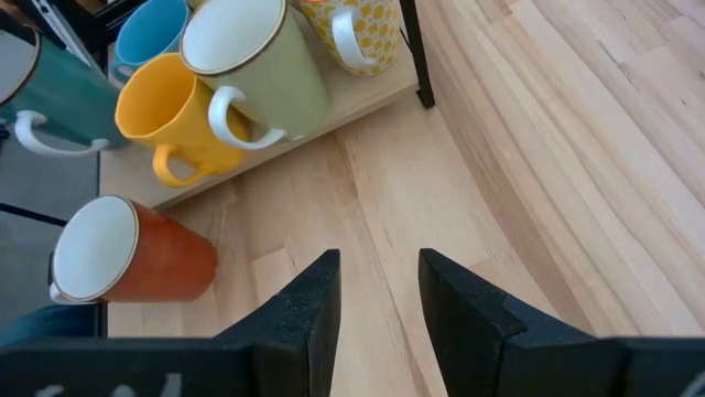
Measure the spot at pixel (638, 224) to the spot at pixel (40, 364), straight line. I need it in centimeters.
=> 36.6 centimeters
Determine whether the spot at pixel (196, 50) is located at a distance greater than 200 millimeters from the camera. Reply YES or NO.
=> YES
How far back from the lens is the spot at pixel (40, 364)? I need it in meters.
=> 0.035 meters
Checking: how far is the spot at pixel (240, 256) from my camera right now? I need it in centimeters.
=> 39.1 centimeters
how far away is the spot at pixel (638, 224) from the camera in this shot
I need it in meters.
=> 0.288 meters
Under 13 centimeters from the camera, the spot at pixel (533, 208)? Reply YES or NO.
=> NO
